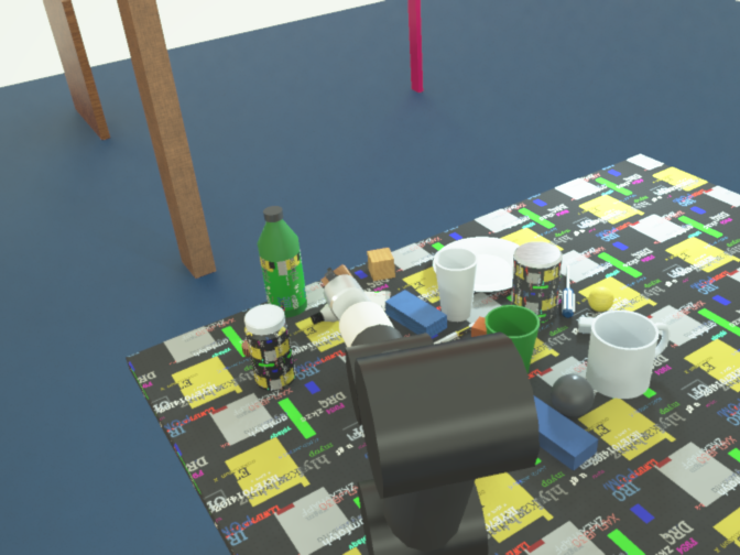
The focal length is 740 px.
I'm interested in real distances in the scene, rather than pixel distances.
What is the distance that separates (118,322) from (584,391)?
194.4cm

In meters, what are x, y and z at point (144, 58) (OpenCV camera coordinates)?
(-0.690, -0.669, 2.282)

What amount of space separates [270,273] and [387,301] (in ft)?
0.633

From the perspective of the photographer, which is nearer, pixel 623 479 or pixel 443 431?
pixel 443 431

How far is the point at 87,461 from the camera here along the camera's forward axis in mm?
2014

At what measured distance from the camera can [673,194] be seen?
1485 mm

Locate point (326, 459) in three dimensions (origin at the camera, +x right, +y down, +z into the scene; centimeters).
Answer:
(-5.7, 23.7, 96.7)

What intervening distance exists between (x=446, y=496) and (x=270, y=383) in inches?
22.49

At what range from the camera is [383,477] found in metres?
0.454

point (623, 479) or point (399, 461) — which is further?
point (623, 479)

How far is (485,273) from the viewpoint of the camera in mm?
1291

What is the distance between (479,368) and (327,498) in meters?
0.510

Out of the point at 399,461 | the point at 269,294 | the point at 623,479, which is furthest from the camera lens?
the point at 269,294

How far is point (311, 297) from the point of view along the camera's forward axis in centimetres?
127.4

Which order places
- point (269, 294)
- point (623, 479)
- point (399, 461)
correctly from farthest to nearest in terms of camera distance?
1. point (269, 294)
2. point (623, 479)
3. point (399, 461)

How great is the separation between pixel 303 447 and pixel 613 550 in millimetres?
403

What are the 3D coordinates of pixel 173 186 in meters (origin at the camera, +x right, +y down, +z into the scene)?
(-0.665, -0.307, 2.520)

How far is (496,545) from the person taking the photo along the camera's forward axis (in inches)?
33.13

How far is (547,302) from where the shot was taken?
1149 mm

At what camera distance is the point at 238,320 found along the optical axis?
4.046 ft

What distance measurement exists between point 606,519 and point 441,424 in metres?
0.505

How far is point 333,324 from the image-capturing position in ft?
3.961
